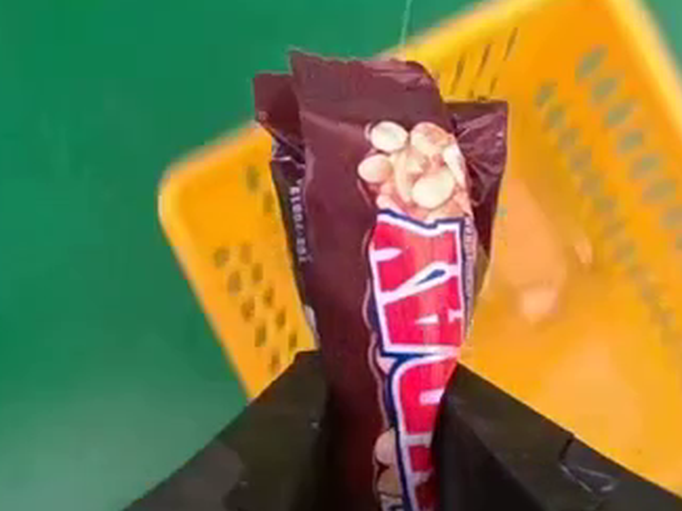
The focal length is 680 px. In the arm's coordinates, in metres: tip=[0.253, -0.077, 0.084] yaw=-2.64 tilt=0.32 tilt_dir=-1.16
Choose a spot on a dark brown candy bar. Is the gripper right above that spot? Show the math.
Dark brown candy bar: pixel (392, 211)
Spot straight below the gripper: (374, 380)
Error right in the image ~ -0.002 m
Error up in the image ~ 0.026 m
Image right, in the arm's axes = (cos(yaw), sin(yaw)) = (cos(-2.64), sin(-2.64)) = (-0.877, -0.481)
Image up, in the arm's axes = (-sin(yaw), cos(yaw)) = (0.481, -0.877)
Move = error right * image right + error up * image up = -0.002 * (-0.877, -0.481) + 0.026 * (0.481, -0.877) = (0.014, -0.022) m
Target = tip + move = (0.253, -0.077) + (0.014, -0.022) = (0.267, -0.099) m
Length of the move = sqrt(0.014**2 + (-0.022)**2) = 0.026 m
Lined up (within 0.02 m)? 0.026 >= 0.02, so no
